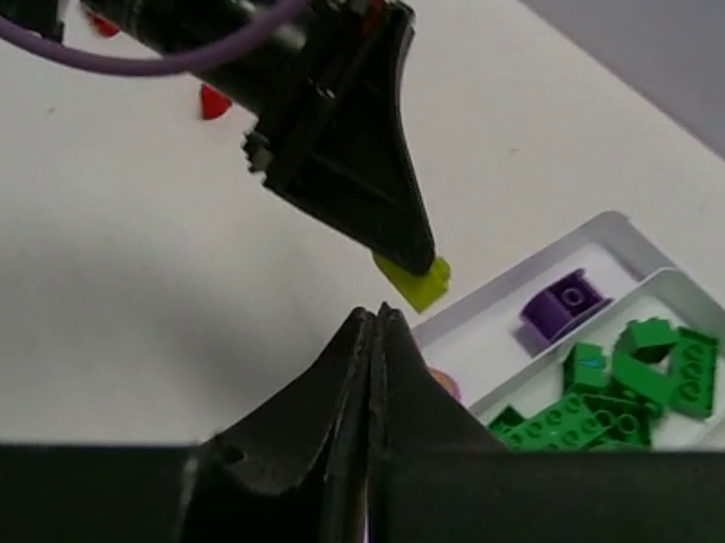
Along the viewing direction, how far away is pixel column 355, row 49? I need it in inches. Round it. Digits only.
12
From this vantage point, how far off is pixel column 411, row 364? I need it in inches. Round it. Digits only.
4
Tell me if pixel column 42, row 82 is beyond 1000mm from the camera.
no
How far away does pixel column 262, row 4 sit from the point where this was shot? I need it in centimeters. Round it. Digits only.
31
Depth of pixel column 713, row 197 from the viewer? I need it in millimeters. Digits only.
617
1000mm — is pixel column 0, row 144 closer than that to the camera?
yes
